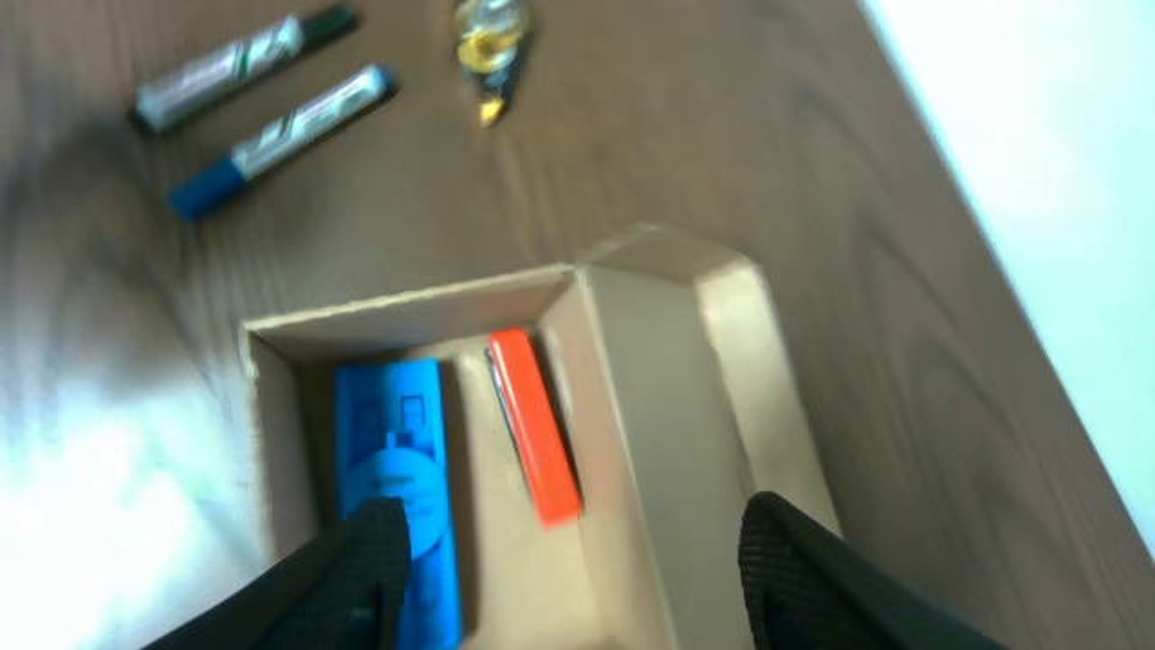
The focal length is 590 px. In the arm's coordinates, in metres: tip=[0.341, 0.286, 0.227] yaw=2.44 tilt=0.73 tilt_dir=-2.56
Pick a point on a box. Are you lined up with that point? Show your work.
Box: at (646, 315)
Where the gripper would land if lowered straight down: (467, 498)
Error right in the image ~ 0.079 m
Error up in the image ~ 0.090 m
Image right, in the arm's axes = (cos(yaw), sin(yaw)) = (cos(2.44), sin(2.44)) = (-0.764, 0.645)
Image up, in the arm's axes = (-sin(yaw), cos(yaw)) = (-0.645, -0.764)
Move = error right * image right + error up * image up = 0.079 * (-0.764, 0.645) + 0.090 * (-0.645, -0.764) = (-0.118, -0.018) m
New position = tip + move = (0.341, 0.286) + (-0.118, -0.018) = (0.223, 0.268) m
Length of the move = sqrt((-0.118)**2 + (-0.018)**2) = 0.119 m
Lined up (within 0.02 m)? 0.119 >= 0.02, so no
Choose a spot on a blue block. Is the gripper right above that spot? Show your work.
Blue block: at (390, 421)
Where the gripper would land if lowered straight down: (467, 498)
Error right in the image ~ -0.042 m
Error up in the image ~ 0.038 m
Image right, in the arm's axes = (cos(yaw), sin(yaw)) = (cos(2.44), sin(2.44)) = (-0.764, 0.645)
Image up, in the arm's axes = (-sin(yaw), cos(yaw)) = (-0.645, -0.764)
Move = error right * image right + error up * image up = -0.042 * (-0.764, 0.645) + 0.038 * (-0.645, -0.764) = (0.008, -0.056) m
New position = tip + move = (0.341, 0.286) + (0.008, -0.056) = (0.349, 0.230) m
Length of the move = sqrt(0.008**2 + (-0.056)**2) = 0.057 m
Lined up (within 0.02 m)? 0.057 >= 0.02, so no
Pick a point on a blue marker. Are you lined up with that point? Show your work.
Blue marker: at (291, 134)
Where the gripper would land if lowered straight down: (467, 498)
Error right in the image ~ -0.108 m
Error up in the image ~ 0.193 m
Image right, in the arm's axes = (cos(yaw), sin(yaw)) = (cos(2.44), sin(2.44)) = (-0.764, 0.645)
Image up, in the arm's axes = (-sin(yaw), cos(yaw)) = (-0.645, -0.764)
Move = error right * image right + error up * image up = -0.108 * (-0.764, 0.645) + 0.193 * (-0.645, -0.764) = (-0.042, -0.217) m
New position = tip + move = (0.341, 0.286) + (-0.042, -0.217) = (0.299, 0.069) m
Length of the move = sqrt((-0.042)**2 + (-0.217)**2) = 0.221 m
Lined up (within 0.02 m)? 0.221 >= 0.02, so no
